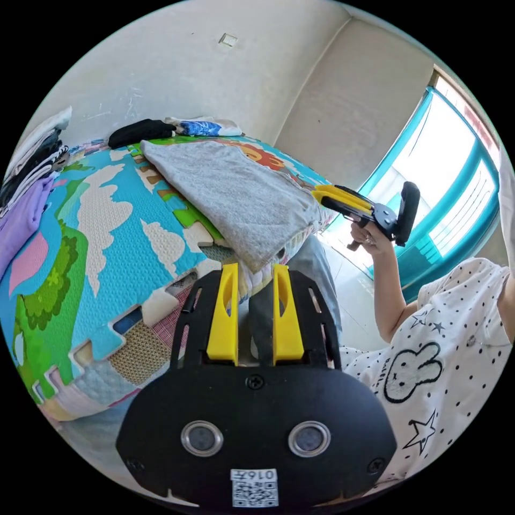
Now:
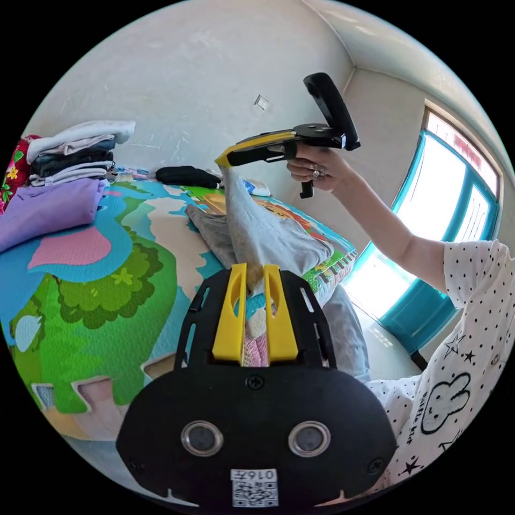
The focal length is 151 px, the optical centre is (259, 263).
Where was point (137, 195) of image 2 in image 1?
[79, 175]
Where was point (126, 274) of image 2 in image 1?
[55, 273]
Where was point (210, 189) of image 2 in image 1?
[163, 139]
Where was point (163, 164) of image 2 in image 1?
[117, 127]
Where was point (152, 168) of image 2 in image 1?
[106, 134]
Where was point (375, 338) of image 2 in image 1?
[362, 287]
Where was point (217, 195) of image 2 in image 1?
[168, 145]
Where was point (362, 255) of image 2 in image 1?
hidden
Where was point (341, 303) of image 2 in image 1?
[313, 258]
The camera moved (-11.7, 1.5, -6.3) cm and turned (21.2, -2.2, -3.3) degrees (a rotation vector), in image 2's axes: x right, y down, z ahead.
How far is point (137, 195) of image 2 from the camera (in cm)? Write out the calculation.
Match in image 1: (79, 175)
Lens distortion: too large to triangulate
Depth by eye ~ 34.9 cm
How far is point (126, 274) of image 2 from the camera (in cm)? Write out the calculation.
Match in image 1: (55, 273)
Lens distortion: too large to triangulate
Depth by eye ~ 14.6 cm
